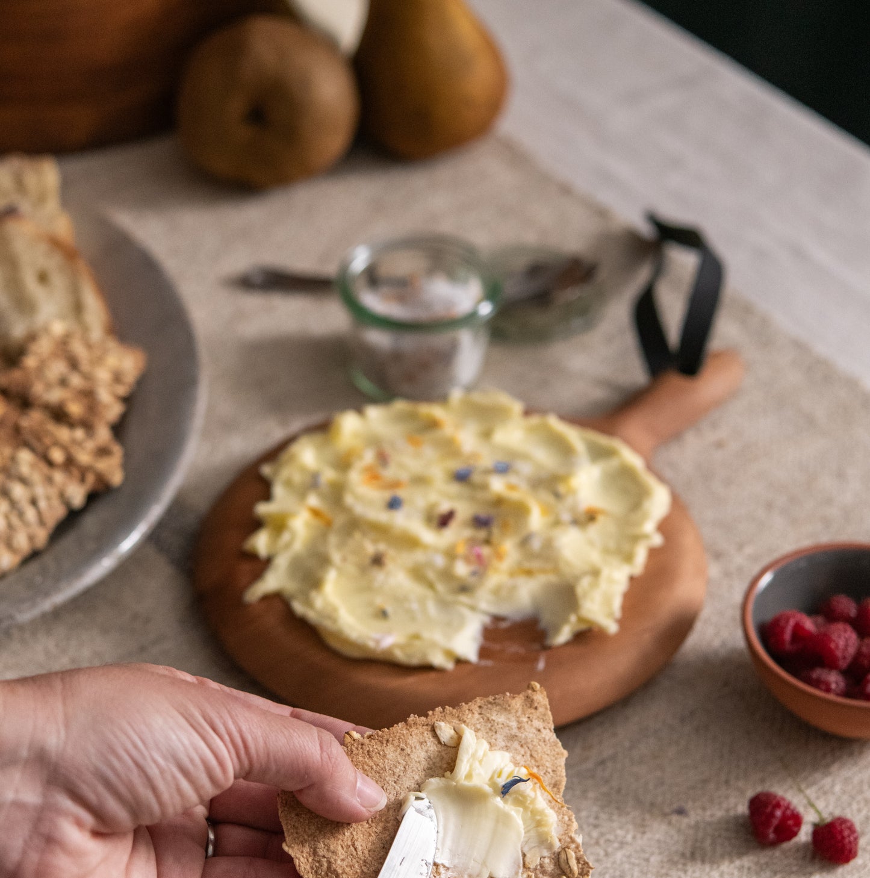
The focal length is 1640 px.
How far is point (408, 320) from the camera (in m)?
0.686
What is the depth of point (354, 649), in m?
0.578
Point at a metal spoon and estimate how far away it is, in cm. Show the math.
Location: (513, 283)
Edges: (228, 281), (592, 276)
Apparent span = √((592 - 228)² + (281 - 276)²) = 364 px
Actual span ≈ 16.6 cm
Depth = focal length · actual span / apparent span = 1640 · 16.6 / 364 = 74.8 cm
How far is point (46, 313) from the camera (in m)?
0.689
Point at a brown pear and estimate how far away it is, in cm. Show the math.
Location: (267, 103)
Edges: (177, 106), (358, 97)
Apparent span = √((358 - 177)² + (106 - 97)²) = 181 px
Actual span ≈ 8.8 cm
Depth = focal length · actual span / apparent span = 1640 · 8.8 / 181 = 79.7 cm
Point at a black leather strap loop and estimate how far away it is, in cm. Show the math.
Location: (693, 310)
Edges: (672, 368), (689, 227)
Apparent span = √((689 - 672)² + (368 - 227)²) = 142 px
Actual span ≈ 6.0 cm
Depth = focal length · actual span / apparent span = 1640 · 6.0 / 142 = 69.3 cm
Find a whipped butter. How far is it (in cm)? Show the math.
Location: (453, 525)
Edges: (249, 539), (664, 515)
Apparent span = √((664 - 249)² + (539 - 515)²) = 416 px
Actual span ≈ 15.4 cm
Depth = focal length · actual span / apparent span = 1640 · 15.4 / 416 = 60.7 cm
